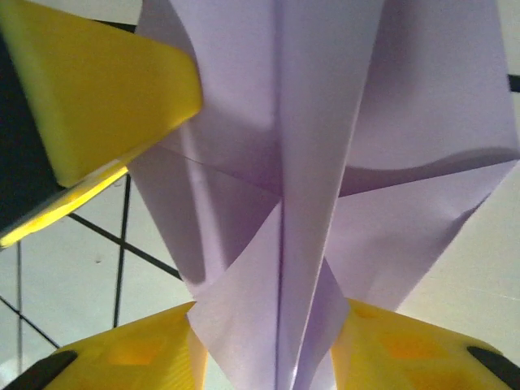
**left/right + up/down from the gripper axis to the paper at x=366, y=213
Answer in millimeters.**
right: 31mm, then up: 24mm

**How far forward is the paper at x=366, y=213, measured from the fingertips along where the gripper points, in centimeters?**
2.0cm

